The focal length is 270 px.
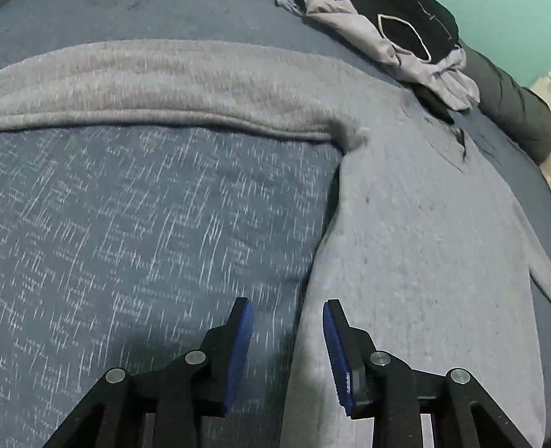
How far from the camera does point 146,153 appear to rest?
19.2 centimetres

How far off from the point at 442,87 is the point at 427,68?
0.339ft

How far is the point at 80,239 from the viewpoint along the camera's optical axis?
142mm

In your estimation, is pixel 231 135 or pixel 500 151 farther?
pixel 500 151

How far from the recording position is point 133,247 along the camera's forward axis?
0.156m

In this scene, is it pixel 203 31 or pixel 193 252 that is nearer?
pixel 193 252

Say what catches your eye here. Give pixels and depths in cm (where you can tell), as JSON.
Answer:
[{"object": "dark rolled quilt", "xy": [507, 104]}, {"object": "blue bedspread", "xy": [108, 241], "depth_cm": 15.1}, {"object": "grey long-sleeved sweater", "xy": [410, 250], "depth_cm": 23.4}]

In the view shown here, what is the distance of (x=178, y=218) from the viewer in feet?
0.584

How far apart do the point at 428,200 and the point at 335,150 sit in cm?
13.0

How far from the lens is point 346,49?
0.457 meters

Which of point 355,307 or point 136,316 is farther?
point 355,307

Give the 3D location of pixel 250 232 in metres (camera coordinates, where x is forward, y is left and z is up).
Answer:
(0.193, 0.018, -0.006)

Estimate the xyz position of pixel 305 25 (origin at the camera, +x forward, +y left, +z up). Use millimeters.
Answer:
(460, -58, 419)

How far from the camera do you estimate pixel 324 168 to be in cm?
25.4

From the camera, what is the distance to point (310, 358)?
153 mm

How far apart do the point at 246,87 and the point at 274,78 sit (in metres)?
0.070

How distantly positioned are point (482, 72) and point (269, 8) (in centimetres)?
83.0

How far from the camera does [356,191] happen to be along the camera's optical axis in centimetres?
22.3
